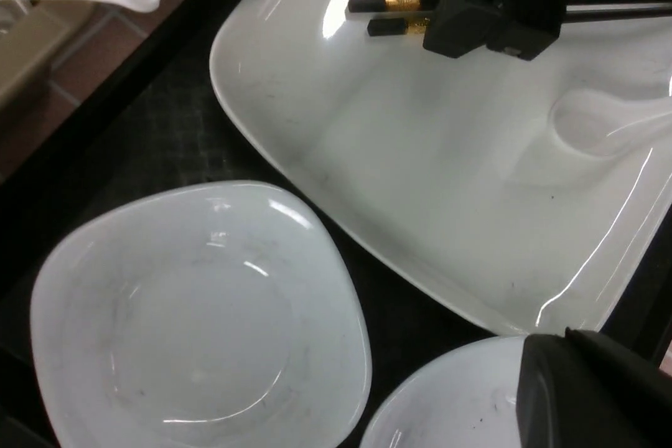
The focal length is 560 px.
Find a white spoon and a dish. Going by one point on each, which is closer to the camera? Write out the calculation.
White spoon: pixel (600, 122), depth ≈ 32.2 cm
Dish: pixel (202, 346), depth ≈ 24.6 cm
Depths: 24.6 < 32.2
Closer to the camera: dish
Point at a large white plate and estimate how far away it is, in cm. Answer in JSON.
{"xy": [396, 128], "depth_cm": 29.2}
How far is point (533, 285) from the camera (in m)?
0.292
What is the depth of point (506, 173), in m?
0.302
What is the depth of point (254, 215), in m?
0.246
